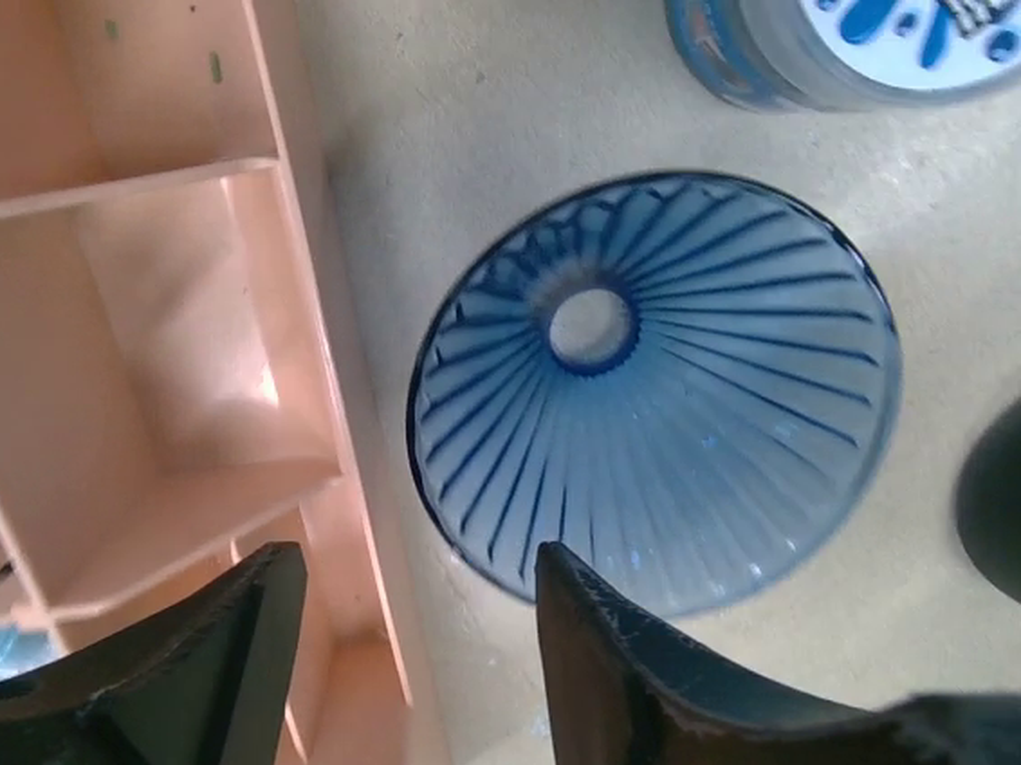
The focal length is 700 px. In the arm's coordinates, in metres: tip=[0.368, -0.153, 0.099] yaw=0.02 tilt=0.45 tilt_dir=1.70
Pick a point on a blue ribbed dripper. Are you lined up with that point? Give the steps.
Blue ribbed dripper: at (655, 387)
Where the gripper would land: (438, 419)
Gap right in the image ≈ 0.062 m
Gap up in the image ≈ 0.019 m
Image right, in the arm's axes = (cos(yaw), sin(yaw)) = (cos(0.02), sin(0.02)) = (1.000, 0.020)
Image up, in the arm's axes = (-sin(yaw), cos(yaw)) = (-0.020, 1.000)
Move = gap right * image right + gap up * image up = 0.062 * (1.000, 0.020) + 0.019 * (-0.020, 1.000) = (0.062, 0.020) m
Target = tip + move = (0.368, -0.153) + (0.062, 0.020) = (0.430, -0.133) m
Distance to move = sqrt(0.062^2 + 0.020^2) = 0.065 m
Lined up (within 0.02 m)? 0.065 >= 0.02, so no
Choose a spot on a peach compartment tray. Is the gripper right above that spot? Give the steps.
Peach compartment tray: at (137, 361)
Where the gripper would land: (438, 419)
Gap right in the image ≈ -0.079 m
Gap up in the image ≈ 0.027 m
Image right, in the arm's axes = (cos(yaw), sin(yaw)) = (cos(0.02), sin(0.02)) = (1.000, 0.020)
Image up, in the arm's axes = (-sin(yaw), cos(yaw)) = (-0.020, 1.000)
Move = gap right * image right + gap up * image up = -0.079 * (1.000, 0.020) + 0.027 * (-0.020, 1.000) = (-0.080, 0.025) m
Target = tip + move = (0.368, -0.153) + (-0.080, 0.025) = (0.288, -0.128) m
Distance to move = sqrt((-0.080)^2 + 0.025^2) = 0.084 m
Lined up (within 0.02 m)? 0.084 >= 0.02, so no
